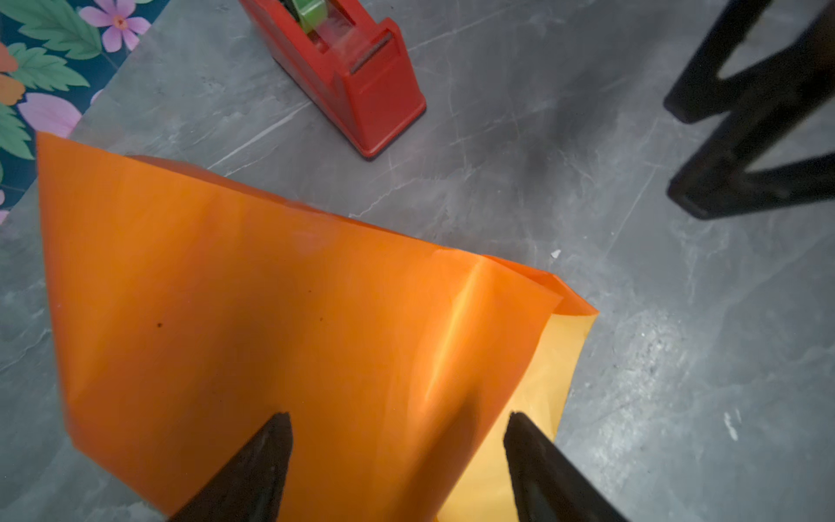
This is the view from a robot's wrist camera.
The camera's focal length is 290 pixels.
sideways + vertical offset from gripper axis to the red tape dispenser at column 356, row 68
[cm] Answer in JSON. Count right and down as positive. Answer: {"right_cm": -2.7, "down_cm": -10.6}
How far does the hand have to reach forward to get level with the red tape dispenser at column 356, row 68 in cm? Answer in JSON. Answer: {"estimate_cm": 13.5}
